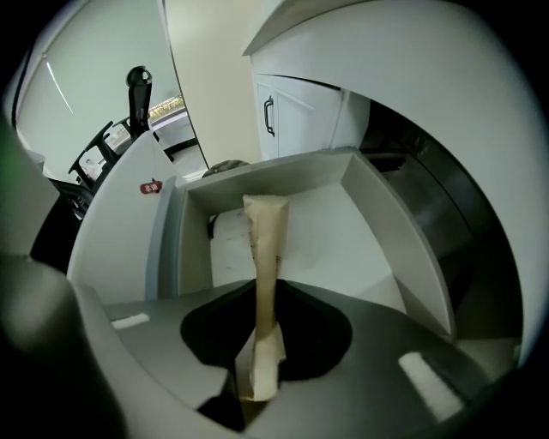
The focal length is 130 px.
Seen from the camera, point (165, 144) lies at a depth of 1.233 meters.
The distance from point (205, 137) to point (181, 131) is 0.862 meters.
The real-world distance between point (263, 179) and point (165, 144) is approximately 1.965 meters.
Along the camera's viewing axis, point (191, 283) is 0.099 meters out.
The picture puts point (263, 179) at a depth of 0.155 meters.
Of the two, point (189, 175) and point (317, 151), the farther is point (189, 175).
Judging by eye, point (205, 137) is 0.812 meters from the camera.
